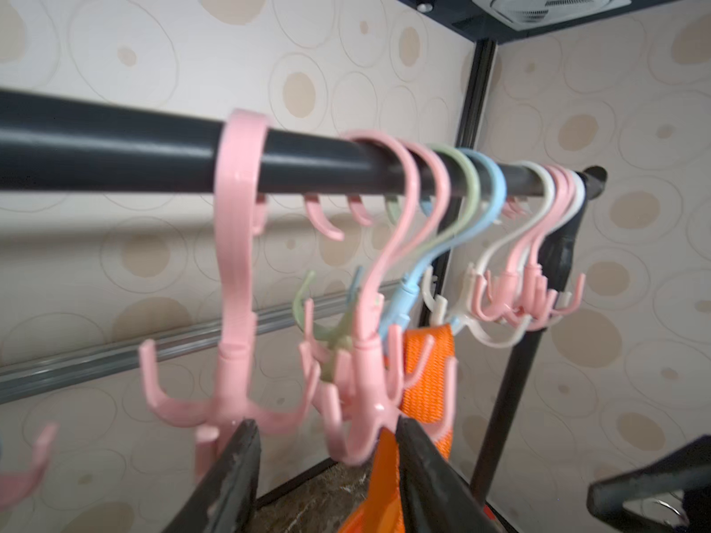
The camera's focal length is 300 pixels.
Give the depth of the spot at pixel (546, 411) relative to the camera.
67.8 centimeters

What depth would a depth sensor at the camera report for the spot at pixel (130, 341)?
39.9 centimeters

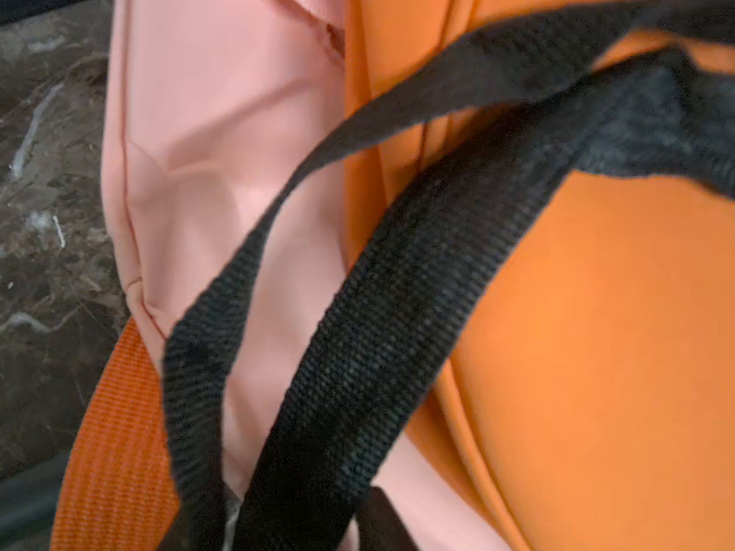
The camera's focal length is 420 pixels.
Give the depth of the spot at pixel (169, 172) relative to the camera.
10.6 centimeters

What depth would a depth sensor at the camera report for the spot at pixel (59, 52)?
15.5 centimeters

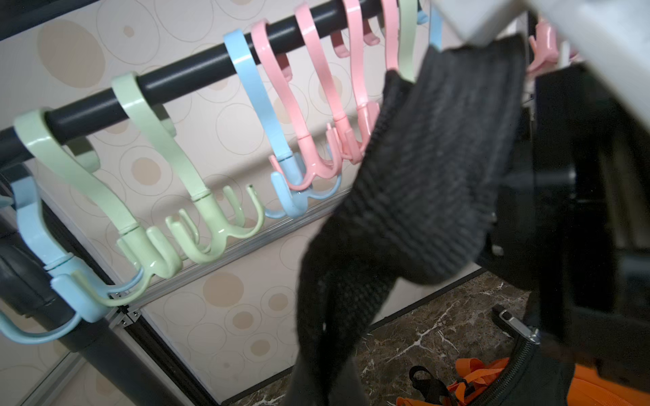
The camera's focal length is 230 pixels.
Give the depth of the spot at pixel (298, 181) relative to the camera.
18.5 centimeters

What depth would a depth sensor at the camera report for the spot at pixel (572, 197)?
6.9 centimeters

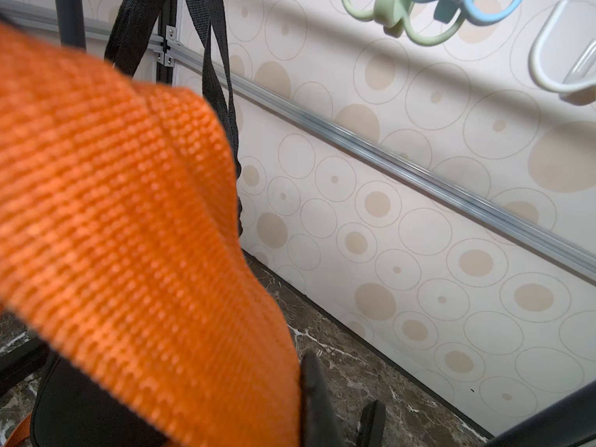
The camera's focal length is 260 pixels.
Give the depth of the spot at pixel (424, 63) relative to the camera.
45.7 centimeters

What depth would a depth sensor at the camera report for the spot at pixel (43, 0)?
47.2 centimeters

